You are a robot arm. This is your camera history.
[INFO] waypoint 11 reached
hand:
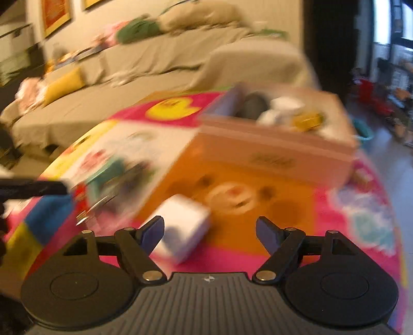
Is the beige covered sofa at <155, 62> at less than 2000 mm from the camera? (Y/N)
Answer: Y
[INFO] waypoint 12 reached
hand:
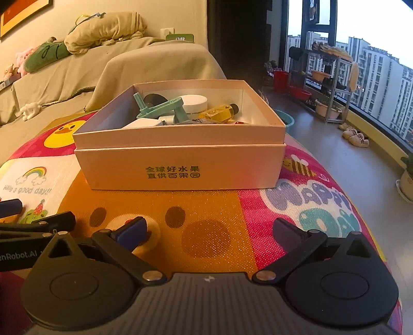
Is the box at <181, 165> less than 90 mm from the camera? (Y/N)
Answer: N
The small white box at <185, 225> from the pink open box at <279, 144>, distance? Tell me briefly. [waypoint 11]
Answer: It's about 129 mm.
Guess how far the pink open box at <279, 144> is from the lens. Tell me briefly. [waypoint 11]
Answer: About 199 mm from the camera.
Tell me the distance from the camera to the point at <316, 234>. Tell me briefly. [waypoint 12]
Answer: Looks like 82 mm.
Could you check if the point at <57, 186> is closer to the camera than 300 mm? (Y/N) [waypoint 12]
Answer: Y
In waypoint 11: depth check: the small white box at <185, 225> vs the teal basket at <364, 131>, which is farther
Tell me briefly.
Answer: The teal basket is the farther one.
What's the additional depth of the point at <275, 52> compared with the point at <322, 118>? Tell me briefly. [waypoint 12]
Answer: The point at <275, 52> is 1099 mm farther back.
